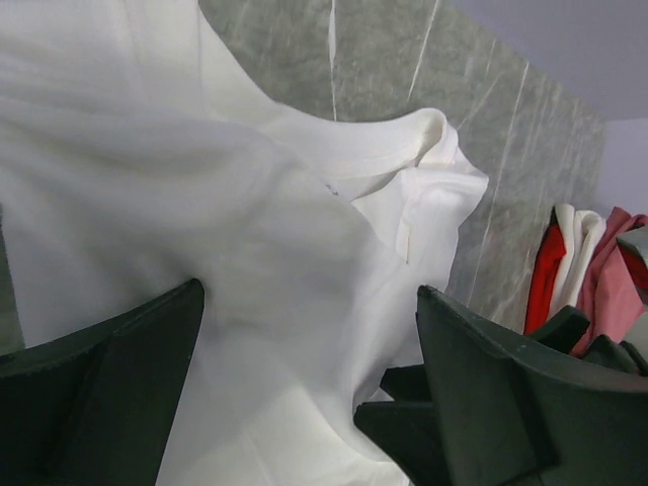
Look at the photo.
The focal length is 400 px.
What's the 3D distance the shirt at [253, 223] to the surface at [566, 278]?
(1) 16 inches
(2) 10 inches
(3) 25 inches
(1)
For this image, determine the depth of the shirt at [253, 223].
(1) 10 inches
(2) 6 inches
(2)
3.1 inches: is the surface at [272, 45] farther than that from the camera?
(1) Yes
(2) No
(1)
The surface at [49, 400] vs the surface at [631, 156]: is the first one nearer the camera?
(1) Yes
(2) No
(1)
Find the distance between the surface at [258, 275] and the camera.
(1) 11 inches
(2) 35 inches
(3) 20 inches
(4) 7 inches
(4)
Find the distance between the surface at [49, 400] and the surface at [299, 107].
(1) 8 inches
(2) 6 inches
(2)
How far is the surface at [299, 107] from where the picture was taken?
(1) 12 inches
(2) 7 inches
(2)
